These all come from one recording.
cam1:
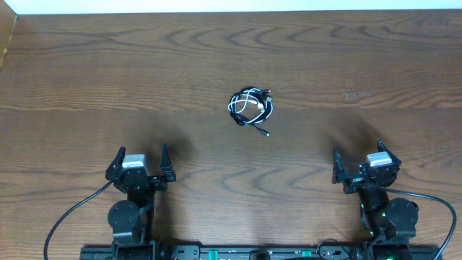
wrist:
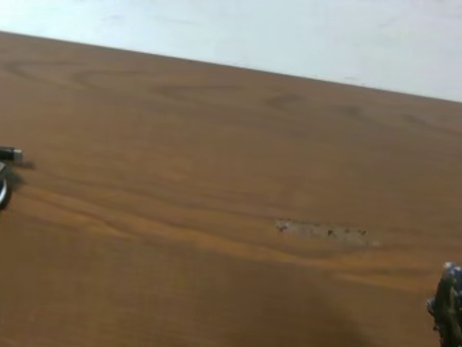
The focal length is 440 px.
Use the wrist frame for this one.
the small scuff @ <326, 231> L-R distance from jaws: Right: 3.7 inches.
